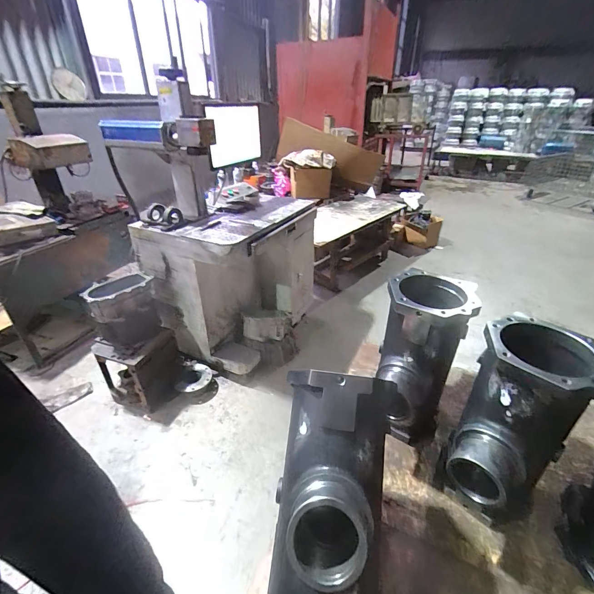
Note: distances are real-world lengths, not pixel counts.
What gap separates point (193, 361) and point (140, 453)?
48.2 centimetres

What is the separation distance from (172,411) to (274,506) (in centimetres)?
66.6

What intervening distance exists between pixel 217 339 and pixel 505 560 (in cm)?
136.9

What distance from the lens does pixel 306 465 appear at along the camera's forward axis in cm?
51.0

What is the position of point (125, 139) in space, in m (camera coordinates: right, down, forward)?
(-0.760, -0.698, 1.461)

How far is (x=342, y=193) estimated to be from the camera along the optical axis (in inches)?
106.38

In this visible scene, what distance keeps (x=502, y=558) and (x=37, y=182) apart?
261.7 cm

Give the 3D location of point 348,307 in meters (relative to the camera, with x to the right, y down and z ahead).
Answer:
(0.355, 0.072, 2.272)

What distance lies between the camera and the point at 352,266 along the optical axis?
2488mm

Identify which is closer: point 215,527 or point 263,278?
point 215,527

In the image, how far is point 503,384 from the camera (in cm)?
56.7

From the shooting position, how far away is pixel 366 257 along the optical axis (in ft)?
8.665

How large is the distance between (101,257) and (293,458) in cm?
215.4

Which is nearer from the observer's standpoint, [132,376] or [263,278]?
[132,376]

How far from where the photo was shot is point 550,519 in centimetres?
71.0

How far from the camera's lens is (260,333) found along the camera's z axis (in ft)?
5.862

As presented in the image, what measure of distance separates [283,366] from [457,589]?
1251mm

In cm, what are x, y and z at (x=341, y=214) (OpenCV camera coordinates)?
(33.0, -61.7, 245.7)

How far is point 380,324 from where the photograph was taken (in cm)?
210.3

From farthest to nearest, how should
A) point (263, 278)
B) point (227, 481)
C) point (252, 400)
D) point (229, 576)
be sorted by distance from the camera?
point (263, 278)
point (252, 400)
point (227, 481)
point (229, 576)

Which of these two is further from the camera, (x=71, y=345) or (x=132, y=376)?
(x=71, y=345)

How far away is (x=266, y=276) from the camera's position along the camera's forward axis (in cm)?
181.4

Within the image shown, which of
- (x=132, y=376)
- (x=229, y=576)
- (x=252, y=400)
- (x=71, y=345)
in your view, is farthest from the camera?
(x=71, y=345)
